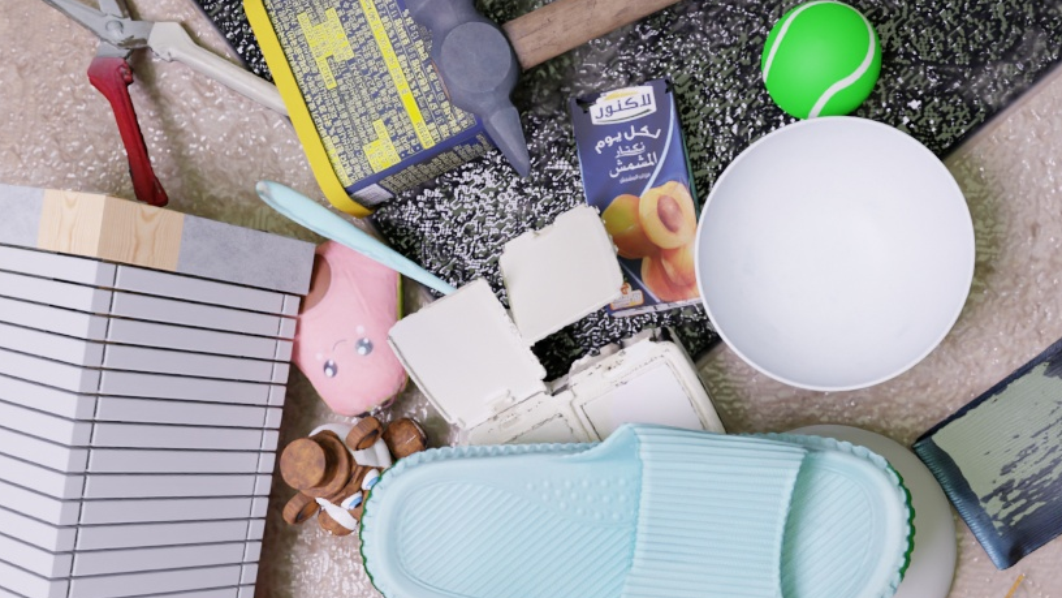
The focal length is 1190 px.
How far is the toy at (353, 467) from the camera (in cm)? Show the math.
Edges: (378, 419), (287, 522)
Actual size ≈ 8.0 cm
Apparent size = √((378 − 287)² + (522 − 419)²) = 137 px
Depth = focal length × actual size / apparent size = 1190 × 8.0 / 137 = 69.5 cm
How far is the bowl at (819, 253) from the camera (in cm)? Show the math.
Edges: (696, 253), (976, 253)
Actual size ≈ 15.5 cm
Apparent size = 976 − 696 = 280 px
Depth = focal length × actual size / apparent size = 1190 × 15.5 / 280 = 65.9 cm
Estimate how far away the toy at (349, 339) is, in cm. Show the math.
Edges: (348, 247), (348, 416)
Actual size ≈ 10.1 cm
Apparent size = 416 − 247 = 169 px
Depth = focal length × actual size / apparent size = 1190 × 10.1 / 169 = 71.1 cm
